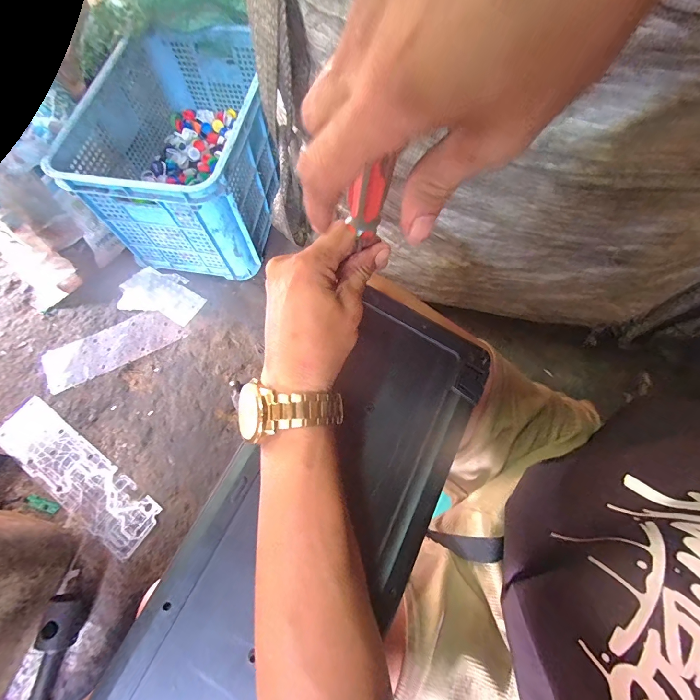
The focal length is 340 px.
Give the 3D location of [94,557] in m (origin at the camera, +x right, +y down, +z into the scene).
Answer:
(-0.495, 0.403, 0.666)

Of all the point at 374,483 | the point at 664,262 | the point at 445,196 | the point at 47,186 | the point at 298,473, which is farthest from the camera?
the point at 47,186

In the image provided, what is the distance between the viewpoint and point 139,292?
0.88m

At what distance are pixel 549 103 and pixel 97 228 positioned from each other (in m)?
0.96

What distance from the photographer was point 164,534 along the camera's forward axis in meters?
0.67

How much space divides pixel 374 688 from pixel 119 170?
1.01m

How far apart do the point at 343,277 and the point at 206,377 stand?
0.65 meters

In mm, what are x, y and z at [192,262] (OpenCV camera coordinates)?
(-396, -221, 864)

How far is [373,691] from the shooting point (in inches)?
7.59

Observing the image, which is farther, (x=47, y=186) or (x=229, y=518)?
(x=47, y=186)

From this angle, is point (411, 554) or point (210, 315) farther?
point (210, 315)

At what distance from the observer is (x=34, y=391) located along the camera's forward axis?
0.77m

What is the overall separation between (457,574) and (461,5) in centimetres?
44.0

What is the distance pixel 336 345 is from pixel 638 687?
267mm

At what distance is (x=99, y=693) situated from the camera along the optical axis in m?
0.23

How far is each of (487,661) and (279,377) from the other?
0.32 m

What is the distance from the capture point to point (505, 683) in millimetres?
301

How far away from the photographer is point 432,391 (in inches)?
12.66

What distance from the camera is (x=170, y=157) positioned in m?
0.91

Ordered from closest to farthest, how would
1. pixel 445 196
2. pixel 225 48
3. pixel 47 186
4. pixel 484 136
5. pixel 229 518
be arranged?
pixel 484 136 → pixel 445 196 → pixel 229 518 → pixel 47 186 → pixel 225 48

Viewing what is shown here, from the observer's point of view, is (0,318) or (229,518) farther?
(0,318)

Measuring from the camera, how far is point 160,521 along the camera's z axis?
680mm

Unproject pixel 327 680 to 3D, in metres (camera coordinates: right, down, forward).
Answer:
(-0.012, 0.175, 0.182)
